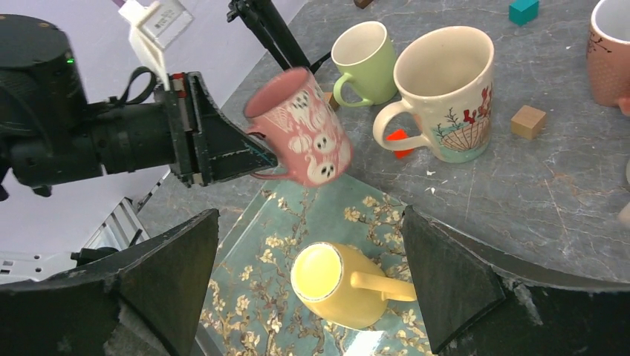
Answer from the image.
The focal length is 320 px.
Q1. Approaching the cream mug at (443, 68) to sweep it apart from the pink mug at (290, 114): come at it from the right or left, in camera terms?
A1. left

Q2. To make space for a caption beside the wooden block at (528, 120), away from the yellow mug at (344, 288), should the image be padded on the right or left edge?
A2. right

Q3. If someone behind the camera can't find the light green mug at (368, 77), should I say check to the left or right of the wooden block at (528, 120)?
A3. left

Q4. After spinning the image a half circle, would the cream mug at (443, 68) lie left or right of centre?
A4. left

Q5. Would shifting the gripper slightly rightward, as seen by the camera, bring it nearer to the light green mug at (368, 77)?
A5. yes

